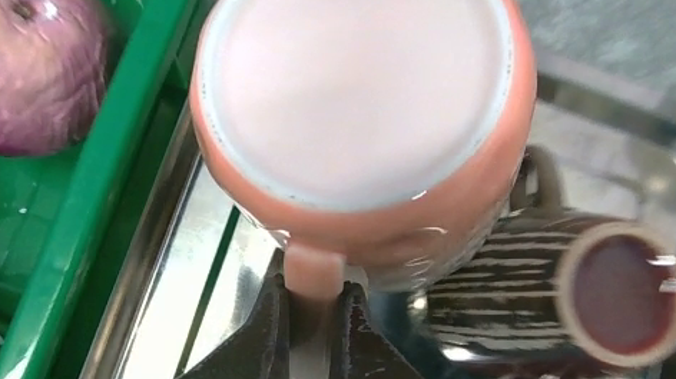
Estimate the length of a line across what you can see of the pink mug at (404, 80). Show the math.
Actual span ≈ 6.9 cm
Opposite edges: (231, 196), (517, 5)
Apparent span = sqrt((517 - 231)^2 + (196 - 5)^2) = 344 px
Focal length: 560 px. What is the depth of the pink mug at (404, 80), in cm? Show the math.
Distance = focal length * actual span / apparent span = 560 * 6.9 / 344 = 11.2 cm
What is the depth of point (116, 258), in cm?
21.7
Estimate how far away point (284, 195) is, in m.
0.107
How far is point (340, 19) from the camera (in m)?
0.114
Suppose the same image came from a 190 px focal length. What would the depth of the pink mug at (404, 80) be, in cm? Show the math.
Distance = focal length * actual span / apparent span = 190 * 6.9 / 344 = 3.8 cm
